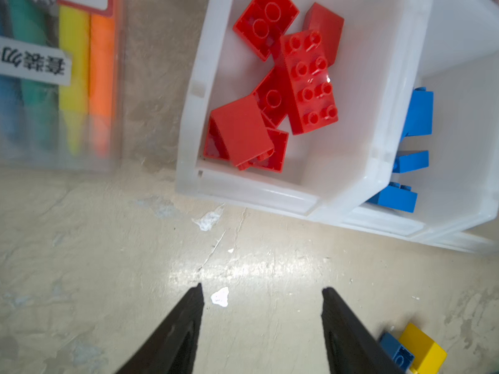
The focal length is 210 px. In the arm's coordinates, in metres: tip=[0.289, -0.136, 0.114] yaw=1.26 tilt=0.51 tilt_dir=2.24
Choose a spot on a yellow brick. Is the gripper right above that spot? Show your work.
Yellow brick: at (430, 355)
Spot straight below the gripper: (226, 235)
Gap right in the image ≈ 0.230 m
Gap up in the image ≈ -0.146 m
Image right, in the arm's axes = (cos(yaw), sin(yaw)) = (cos(1.26), sin(1.26)) = (0.306, 0.952)
Image up, in the arm's axes = (-sin(yaw), cos(yaw)) = (-0.952, 0.306)
Move = gap right * image right + gap up * image up = 0.230 * (0.306, 0.952) + (-0.146) * (-0.952, 0.306) = (0.209, 0.174) m
Goal = tip + move = (0.289, -0.136) + (0.209, 0.174) = (0.498, 0.038) m
Distance to move = sqrt(0.209^2 + 0.174^2) = 0.272 m
Lined up (within 0.02 m)? 0.272 >= 0.02, so no
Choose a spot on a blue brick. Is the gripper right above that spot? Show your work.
Blue brick: at (397, 198)
Spot straight below the gripper: (226, 235)
Gap right in the image ≈ 0.157 m
Gap up in the image ≈ 0.030 m
Image right, in the arm's axes = (cos(yaw), sin(yaw)) = (cos(1.26), sin(1.26)) = (0.306, 0.952)
Image up, in the arm's axes = (-sin(yaw), cos(yaw)) = (-0.952, 0.306)
Move = gap right * image right + gap up * image up = 0.157 * (0.306, 0.952) + 0.030 * (-0.952, 0.306) = (0.019, 0.159) m
Goal = tip + move = (0.289, -0.136) + (0.019, 0.159) = (0.308, 0.023) m
Distance to move = sqrt(0.019^2 + 0.159^2) = 0.160 m
Lined up (within 0.02 m)? 0.160 >= 0.02, so no
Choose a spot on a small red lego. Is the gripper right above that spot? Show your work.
Small red lego: at (264, 22)
Spot straight below the gripper: (226, 235)
Gap right in the image ≈ 0.026 m
Gap up in the image ≈ 0.161 m
Image right, in the arm's axes = (cos(yaw), sin(yaw)) = (cos(1.26), sin(1.26)) = (0.306, 0.952)
Image up, in the arm's axes = (-sin(yaw), cos(yaw)) = (-0.952, 0.306)
Move = gap right * image right + gap up * image up = 0.026 * (0.306, 0.952) + 0.161 * (-0.952, 0.306) = (-0.145, 0.074) m
Goal = tip + move = (0.289, -0.136) + (-0.145, 0.074) = (0.144, -0.062) m
Distance to move = sqrt((-0.145)^2 + 0.074^2) = 0.163 m
Lined up (within 0.02 m)? 0.163 >= 0.02, so no
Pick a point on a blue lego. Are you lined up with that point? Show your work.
Blue lego: at (401, 356)
Spot straight below the gripper: (226, 235)
Gap right in the image ≈ 0.199 m
Gap up in the image ≈ -0.148 m
Image right, in the arm's axes = (cos(yaw), sin(yaw)) = (cos(1.26), sin(1.26)) = (0.306, 0.952)
Image up, in the arm's axes = (-sin(yaw), cos(yaw)) = (-0.952, 0.306)
Move = gap right * image right + gap up * image up = 0.199 * (0.306, 0.952) + (-0.148) * (-0.952, 0.306) = (0.202, 0.144) m
Goal = tip + move = (0.289, -0.136) + (0.202, 0.144) = (0.491, 0.008) m
Distance to move = sqrt(0.202^2 + 0.144^2) = 0.248 m
Lined up (within 0.02 m)? 0.248 >= 0.02, so no
